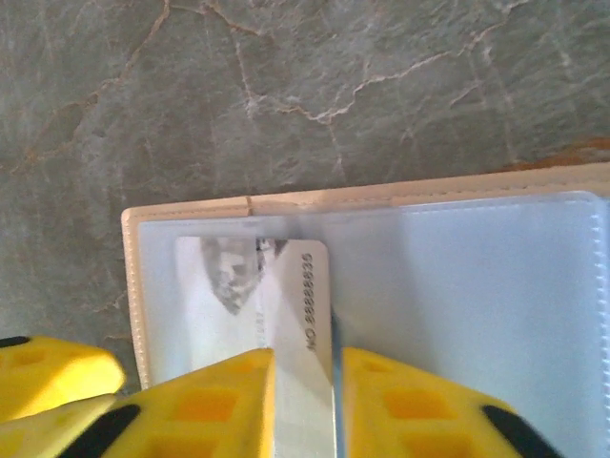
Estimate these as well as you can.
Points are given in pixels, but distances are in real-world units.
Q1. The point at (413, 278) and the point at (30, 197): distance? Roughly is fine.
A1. about 8 inches

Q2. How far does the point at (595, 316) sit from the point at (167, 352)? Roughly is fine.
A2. about 5 inches

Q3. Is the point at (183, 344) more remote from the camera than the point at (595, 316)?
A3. yep

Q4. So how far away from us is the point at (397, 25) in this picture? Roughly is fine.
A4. about 3 inches

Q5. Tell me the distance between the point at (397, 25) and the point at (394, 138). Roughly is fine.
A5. about 1 inch

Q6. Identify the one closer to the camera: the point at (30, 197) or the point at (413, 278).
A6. the point at (413, 278)

